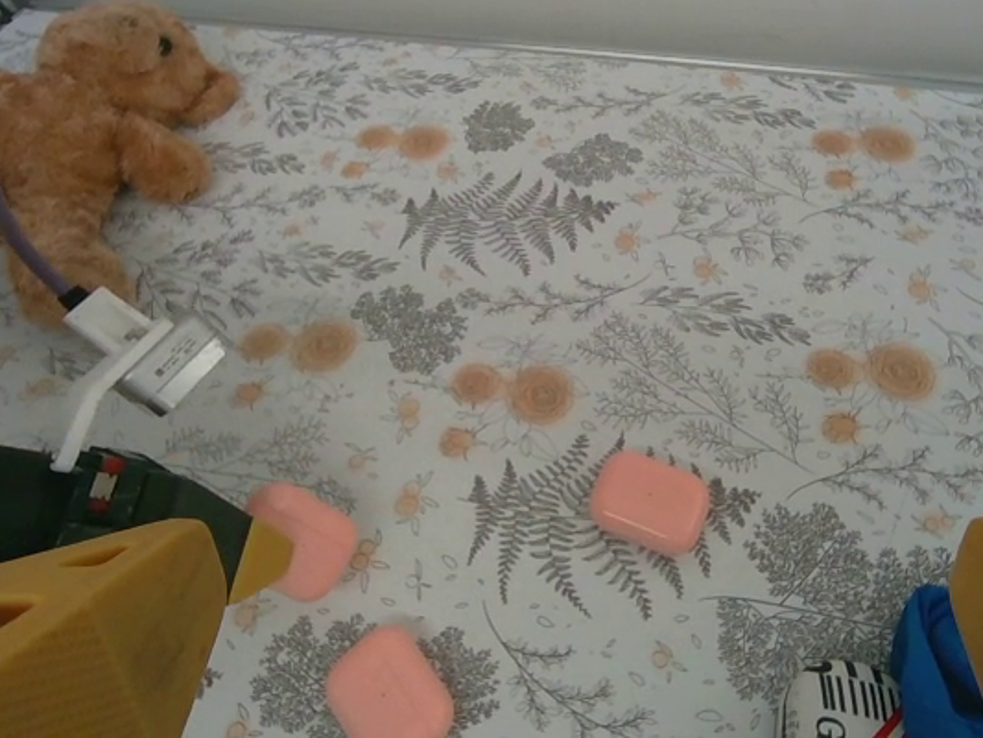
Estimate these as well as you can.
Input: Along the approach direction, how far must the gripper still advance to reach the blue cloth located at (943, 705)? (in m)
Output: 0.118 m along the approach axis.
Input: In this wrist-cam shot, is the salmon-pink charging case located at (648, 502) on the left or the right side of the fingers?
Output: Confirmed: right.
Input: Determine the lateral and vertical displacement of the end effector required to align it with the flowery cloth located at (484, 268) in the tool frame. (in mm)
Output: The alignment correction needed for the flowery cloth located at (484, 268) in the end effector's frame is 68 mm left and 134 mm down.
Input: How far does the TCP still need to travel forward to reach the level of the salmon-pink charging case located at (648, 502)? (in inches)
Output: The salmon-pink charging case located at (648, 502) is 8.6 in ahead.
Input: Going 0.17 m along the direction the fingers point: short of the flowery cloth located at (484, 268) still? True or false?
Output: True.
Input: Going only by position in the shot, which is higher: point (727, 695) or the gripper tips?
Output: In the shot, the gripper tips appear higher than point (727, 695).
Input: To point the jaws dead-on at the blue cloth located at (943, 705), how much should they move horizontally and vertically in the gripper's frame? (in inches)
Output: The sideways and vertical offset from the gripper's axis to the blue cloth located at (943, 705) is 5.7 in right and 8.1 in down.
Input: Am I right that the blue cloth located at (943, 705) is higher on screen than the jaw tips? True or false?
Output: False.
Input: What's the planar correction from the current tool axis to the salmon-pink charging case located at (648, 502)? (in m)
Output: In the gripper's frame, pointing the fingers straight at the salmon-pink charging case located at (648, 502) calls for a shift of 0.033 m right and 0.190 m down.
